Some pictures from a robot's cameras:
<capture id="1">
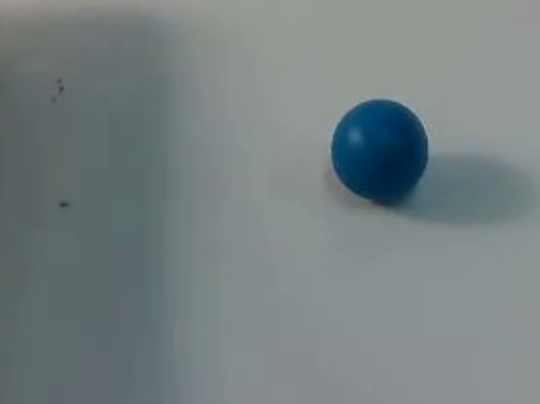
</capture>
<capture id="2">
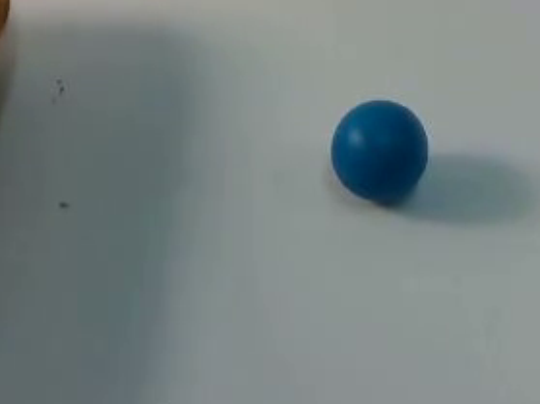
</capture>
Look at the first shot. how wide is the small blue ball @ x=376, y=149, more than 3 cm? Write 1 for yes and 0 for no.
1
